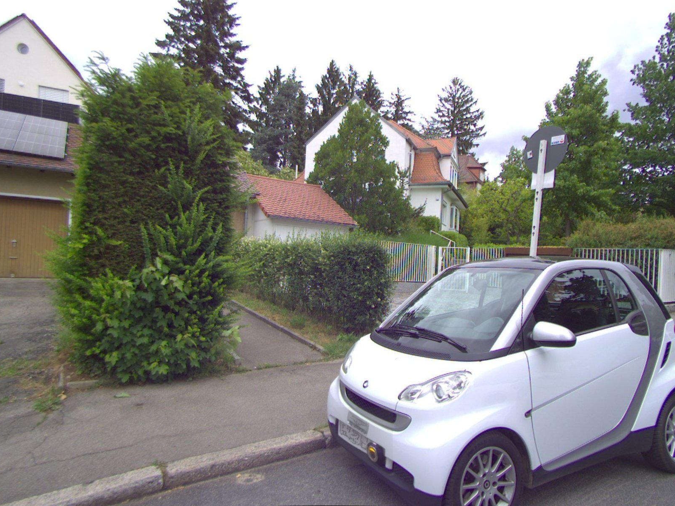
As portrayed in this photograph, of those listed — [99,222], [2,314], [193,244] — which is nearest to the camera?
[99,222]

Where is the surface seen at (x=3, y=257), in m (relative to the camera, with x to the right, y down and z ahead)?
(-9.01, 0.10, 11.02)

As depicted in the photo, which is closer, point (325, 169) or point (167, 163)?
point (167, 163)

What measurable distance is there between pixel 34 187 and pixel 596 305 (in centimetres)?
1308

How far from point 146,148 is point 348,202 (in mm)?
16211

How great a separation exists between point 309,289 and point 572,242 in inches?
389

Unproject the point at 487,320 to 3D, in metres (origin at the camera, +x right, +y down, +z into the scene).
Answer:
(1.47, 0.64, 4.10)

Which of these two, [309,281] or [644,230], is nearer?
[309,281]

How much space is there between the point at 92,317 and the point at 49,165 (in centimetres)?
871

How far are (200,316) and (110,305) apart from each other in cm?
98

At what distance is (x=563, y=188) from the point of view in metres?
16.9

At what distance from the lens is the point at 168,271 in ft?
15.6

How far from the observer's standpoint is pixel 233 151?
5.21 meters

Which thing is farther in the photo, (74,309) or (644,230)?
(644,230)

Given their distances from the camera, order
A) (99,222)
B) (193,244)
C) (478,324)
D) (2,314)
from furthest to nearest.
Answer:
(2,314) > (193,244) > (99,222) > (478,324)

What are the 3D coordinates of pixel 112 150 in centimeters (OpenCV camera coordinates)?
(-245, -106, 447)

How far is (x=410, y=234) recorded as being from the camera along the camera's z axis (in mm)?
18526

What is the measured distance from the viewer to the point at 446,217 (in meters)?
31.2

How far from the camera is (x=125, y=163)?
173 inches

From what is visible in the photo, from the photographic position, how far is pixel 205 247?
4.88m

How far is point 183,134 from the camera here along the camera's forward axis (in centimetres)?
454

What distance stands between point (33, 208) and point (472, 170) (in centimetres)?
5212

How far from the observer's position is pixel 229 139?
4978mm
